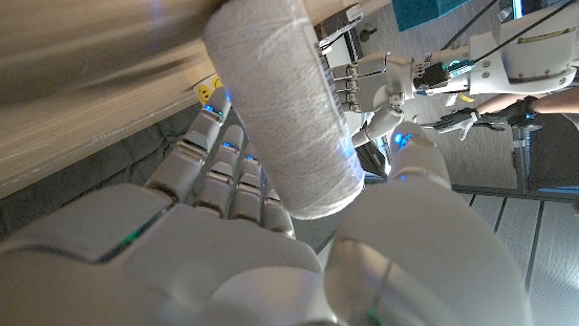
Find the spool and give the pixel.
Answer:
[284, 94]

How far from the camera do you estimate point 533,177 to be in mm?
1562

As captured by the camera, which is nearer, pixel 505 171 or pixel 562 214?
pixel 562 214

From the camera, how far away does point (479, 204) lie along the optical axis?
176.4cm

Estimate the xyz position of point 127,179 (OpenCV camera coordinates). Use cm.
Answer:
(-46.2, 4.4, 66.2)

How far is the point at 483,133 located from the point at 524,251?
0.72 meters

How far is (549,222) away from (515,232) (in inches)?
7.12

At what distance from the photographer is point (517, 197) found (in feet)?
5.47

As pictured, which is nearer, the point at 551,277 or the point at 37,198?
the point at 37,198

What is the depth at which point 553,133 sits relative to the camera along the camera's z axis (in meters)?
1.39

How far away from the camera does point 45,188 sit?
55.3 cm

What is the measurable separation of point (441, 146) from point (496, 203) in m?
0.53

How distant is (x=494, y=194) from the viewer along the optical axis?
1769mm

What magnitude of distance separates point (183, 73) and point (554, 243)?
2.06 m

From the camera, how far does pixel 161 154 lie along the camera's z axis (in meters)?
0.71

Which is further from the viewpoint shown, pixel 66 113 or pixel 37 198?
pixel 37 198

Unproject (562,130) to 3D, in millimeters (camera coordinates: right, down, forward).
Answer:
(1584, -174, 1351)

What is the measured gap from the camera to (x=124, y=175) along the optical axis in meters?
0.66
